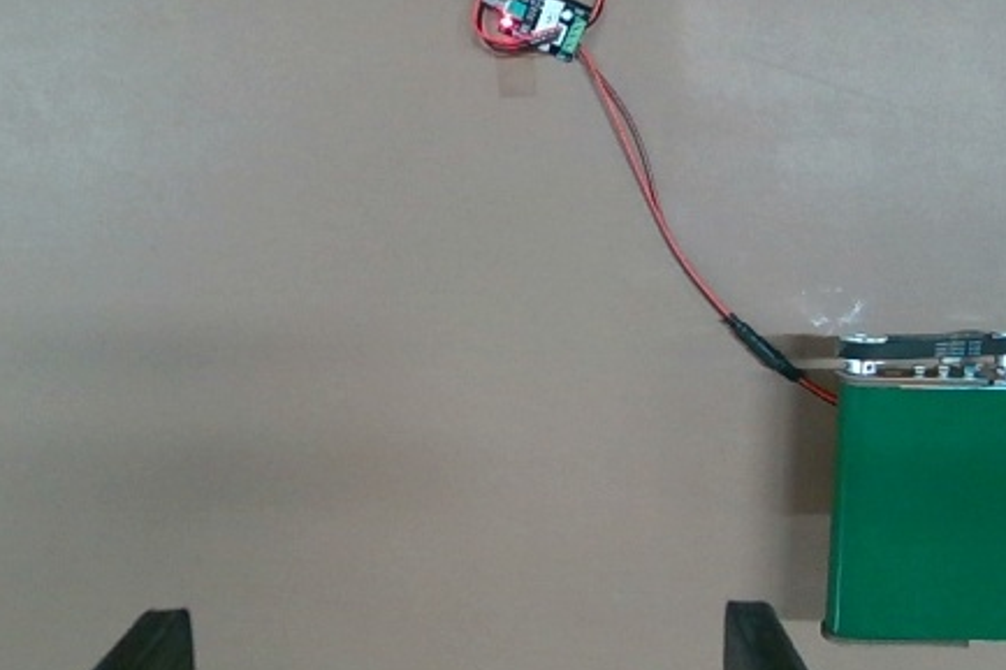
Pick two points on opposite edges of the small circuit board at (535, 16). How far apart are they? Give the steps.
Real span ≈ 5.2 cm
Edges: (504, 3), (583, 36)
Span in pixels = √((583 − 504)² + (36 − 3)²) = 86 px
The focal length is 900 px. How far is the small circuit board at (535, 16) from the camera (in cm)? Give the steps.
Distance = focal length × real span ÷ span in pixels = 900 × 5.2 ÷ 86 = 54.4 cm
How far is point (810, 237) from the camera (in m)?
0.564
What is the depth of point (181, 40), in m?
0.553
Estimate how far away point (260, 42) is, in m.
0.553
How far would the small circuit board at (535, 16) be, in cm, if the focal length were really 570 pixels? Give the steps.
Distance = focal length × real span ÷ span in pixels = 570 × 5.2 ÷ 86 = 34.5 cm
